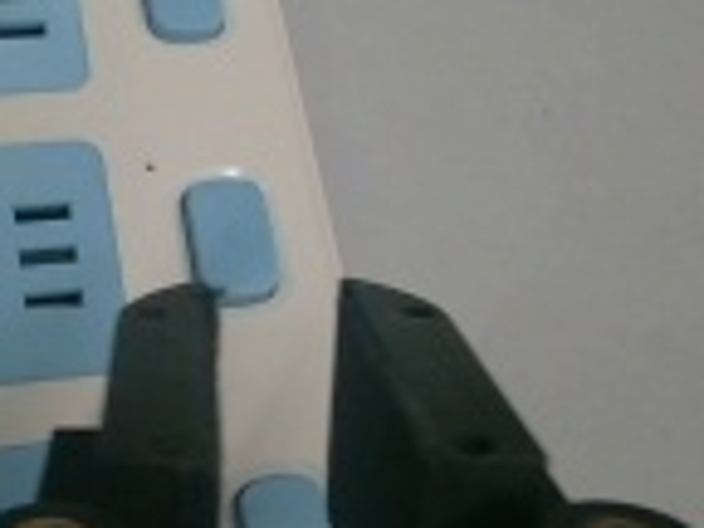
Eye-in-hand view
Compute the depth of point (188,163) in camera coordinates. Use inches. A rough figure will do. In this image, the depth of point (188,163) is roughly 6 in.
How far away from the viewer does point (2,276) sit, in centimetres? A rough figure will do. The z-distance from the camera to point (2,276) is 14 cm.
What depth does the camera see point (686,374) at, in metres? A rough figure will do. Looking through the camera, point (686,374) is about 0.20 m away.
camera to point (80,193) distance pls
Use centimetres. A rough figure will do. The distance between the lens and point (80,193) is 14 cm.
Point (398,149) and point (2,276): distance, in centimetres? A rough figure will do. Between point (398,149) and point (2,276), the distance is 9 cm.
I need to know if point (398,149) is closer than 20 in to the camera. yes
